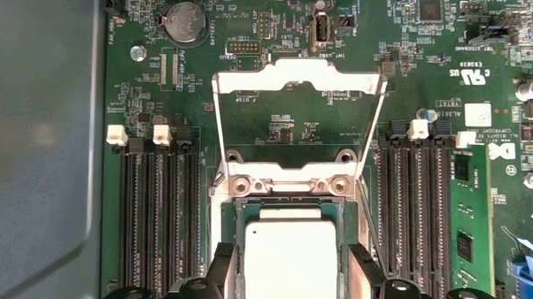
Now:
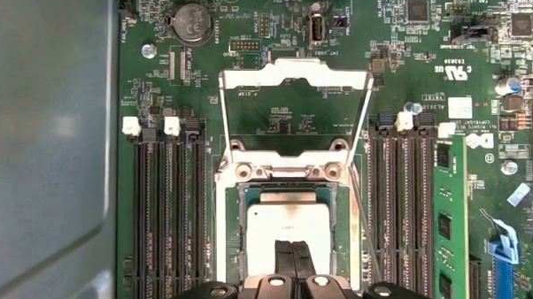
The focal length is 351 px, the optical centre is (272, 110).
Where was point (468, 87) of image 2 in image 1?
[487, 92]
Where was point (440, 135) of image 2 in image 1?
[458, 145]
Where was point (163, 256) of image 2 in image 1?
[152, 280]
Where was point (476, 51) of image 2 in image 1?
[495, 53]
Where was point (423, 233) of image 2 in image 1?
[439, 253]
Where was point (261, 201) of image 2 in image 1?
[260, 218]
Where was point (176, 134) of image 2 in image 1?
[167, 143]
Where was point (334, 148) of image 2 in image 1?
[340, 159]
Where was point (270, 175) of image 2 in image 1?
[270, 189]
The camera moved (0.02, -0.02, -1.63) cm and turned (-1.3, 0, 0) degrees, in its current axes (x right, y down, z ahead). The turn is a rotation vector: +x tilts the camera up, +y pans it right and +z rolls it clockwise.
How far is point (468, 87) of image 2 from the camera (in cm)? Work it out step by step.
In image 1: (487, 92)
Lens distortion: small
With the camera's turn undone = (487, 92) rotated by (1.3, 0, 0) degrees = (487, 84)
Shift in x = 487 - 468 = 19 px
Pixels from centre = 487 - 272 = 215 px
Depth = (focal length * move right - pixels from centre * move ahead) / shift = (351 * 0.02 - 215 * (-1.63)) / 19 = (7.02 - (-350.45)) / 19 = 357.47 / 19 = 18.8 cm
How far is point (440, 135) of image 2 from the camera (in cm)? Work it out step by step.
In image 1: (458, 145)
Lens distortion: small
With the camera's turn undone = (458, 145) rotated by (1.3, 0, 0) degrees = (458, 137)
Shift in x = 458 - 440 = 18 px
Pixels from centre = 458 - 272 = 186 px
Depth = (focal length * move right - pixels from centre * move ahead) / shift = (351 * 0.02 - 186 * (-1.63)) / 18 = (7.02 - (-303.18)) / 18 = 310.2 / 18 = 17.2 cm
